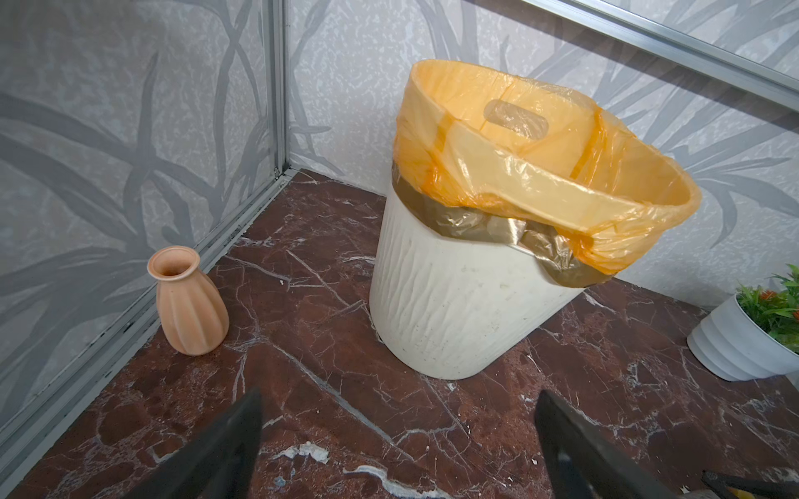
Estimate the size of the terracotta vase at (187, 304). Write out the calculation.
Real size ~ 12.0 cm
Endpoints: (163, 248), (208, 352)
Size in pixels = sqrt((208 - 163)**2 + (352 - 248)**2) = 113 px
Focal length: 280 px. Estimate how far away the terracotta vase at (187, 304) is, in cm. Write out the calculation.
Distance from the camera = focal length * real size / size in pixels = 280 * 12.0 / 113 = 29.7 cm
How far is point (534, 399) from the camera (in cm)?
39.9
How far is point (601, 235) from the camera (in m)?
0.19
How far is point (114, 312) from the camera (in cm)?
36.7
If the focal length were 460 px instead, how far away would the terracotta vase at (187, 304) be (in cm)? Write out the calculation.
Distance from the camera = focal length * real size / size in pixels = 460 * 12.0 / 113 = 48.8 cm
